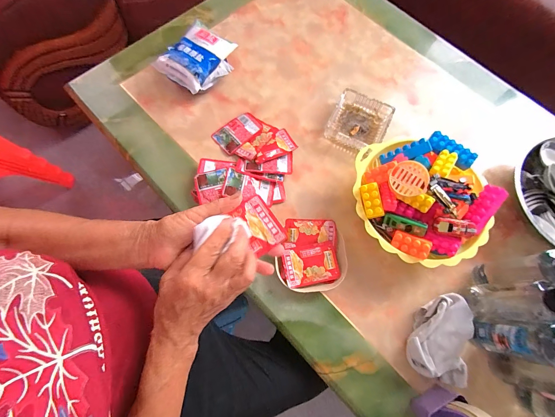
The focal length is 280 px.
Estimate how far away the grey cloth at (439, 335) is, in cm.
47.9
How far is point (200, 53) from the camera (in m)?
0.603
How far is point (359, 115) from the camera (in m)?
0.599
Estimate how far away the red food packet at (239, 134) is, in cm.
61.3
